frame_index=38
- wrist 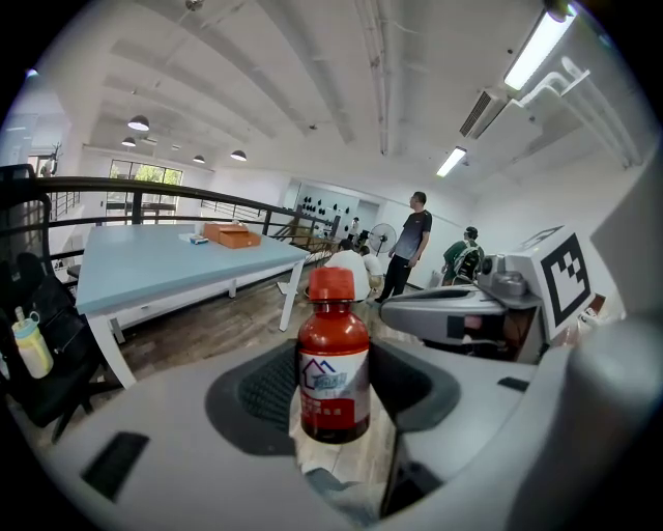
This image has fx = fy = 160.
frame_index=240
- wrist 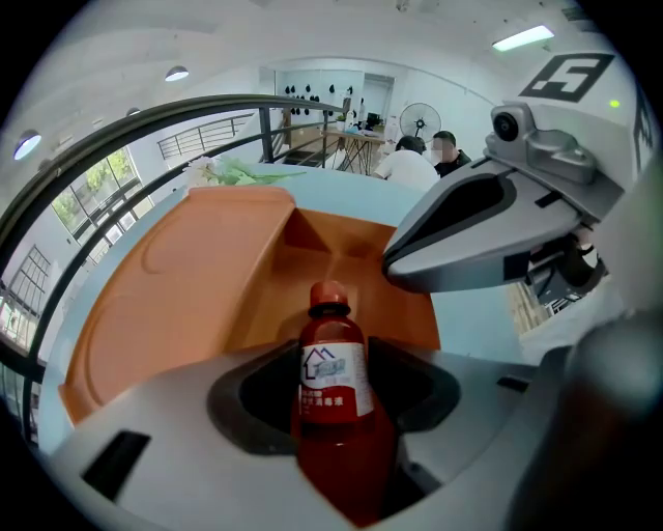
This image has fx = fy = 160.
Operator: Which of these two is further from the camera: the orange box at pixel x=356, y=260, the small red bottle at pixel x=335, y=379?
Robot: the orange box
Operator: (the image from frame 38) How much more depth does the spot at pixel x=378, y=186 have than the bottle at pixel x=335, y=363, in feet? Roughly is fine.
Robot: roughly 14 feet
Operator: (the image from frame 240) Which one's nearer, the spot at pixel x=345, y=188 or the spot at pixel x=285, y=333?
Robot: the spot at pixel x=285, y=333
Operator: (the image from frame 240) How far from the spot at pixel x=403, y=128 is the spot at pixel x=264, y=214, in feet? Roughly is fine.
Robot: roughly 13 feet
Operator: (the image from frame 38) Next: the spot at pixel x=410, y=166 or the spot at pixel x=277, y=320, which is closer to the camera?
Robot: the spot at pixel x=277, y=320
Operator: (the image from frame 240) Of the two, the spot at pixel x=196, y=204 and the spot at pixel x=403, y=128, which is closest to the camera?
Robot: the spot at pixel x=196, y=204
